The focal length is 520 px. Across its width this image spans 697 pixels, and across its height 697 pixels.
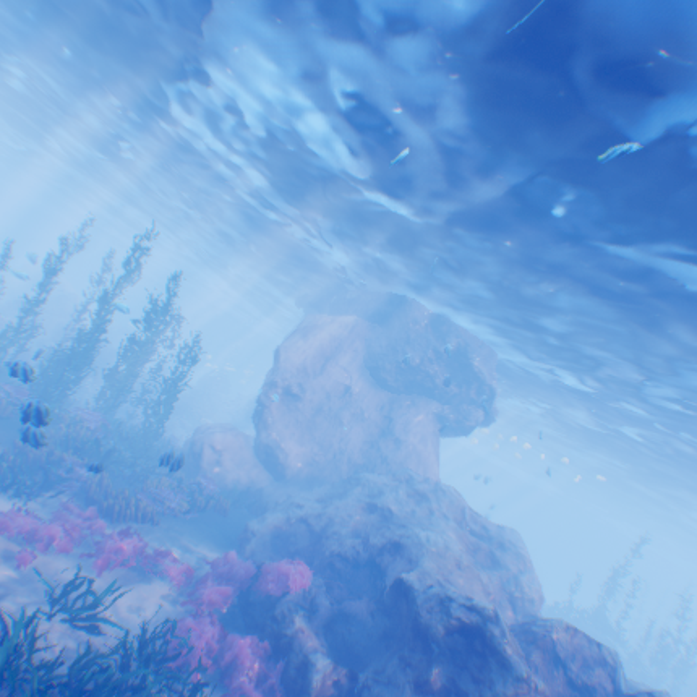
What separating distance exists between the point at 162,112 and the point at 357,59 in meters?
11.6

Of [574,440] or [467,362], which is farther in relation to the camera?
[574,440]

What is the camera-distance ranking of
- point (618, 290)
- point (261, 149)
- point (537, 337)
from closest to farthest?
point (618, 290), point (261, 149), point (537, 337)

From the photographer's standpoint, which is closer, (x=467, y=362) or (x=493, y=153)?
(x=493, y=153)

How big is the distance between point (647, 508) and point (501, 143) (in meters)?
47.2

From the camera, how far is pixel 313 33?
38.4 feet

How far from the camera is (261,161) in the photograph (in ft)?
64.5

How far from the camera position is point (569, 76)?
914 cm

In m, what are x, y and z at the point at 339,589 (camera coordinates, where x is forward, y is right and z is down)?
(13.05, -0.22, 6.26)

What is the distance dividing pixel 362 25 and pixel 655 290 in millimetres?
9709

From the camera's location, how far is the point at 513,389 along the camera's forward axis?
3183cm

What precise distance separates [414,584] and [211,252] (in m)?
35.4

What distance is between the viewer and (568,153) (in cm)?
1080

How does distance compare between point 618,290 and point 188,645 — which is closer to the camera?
point 188,645

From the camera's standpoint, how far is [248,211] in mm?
26376

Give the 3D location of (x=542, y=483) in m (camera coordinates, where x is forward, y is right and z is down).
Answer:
(76.73, 29.43, 20.74)

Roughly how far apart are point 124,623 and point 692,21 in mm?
13931

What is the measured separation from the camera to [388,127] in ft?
43.9

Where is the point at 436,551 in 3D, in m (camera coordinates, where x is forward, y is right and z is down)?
(13.45, 2.37, 5.46)

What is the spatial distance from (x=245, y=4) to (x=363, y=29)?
10.3 ft

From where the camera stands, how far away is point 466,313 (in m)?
23.3

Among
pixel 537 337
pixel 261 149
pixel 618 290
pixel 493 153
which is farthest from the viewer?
pixel 537 337

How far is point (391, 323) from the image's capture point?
26.0 m
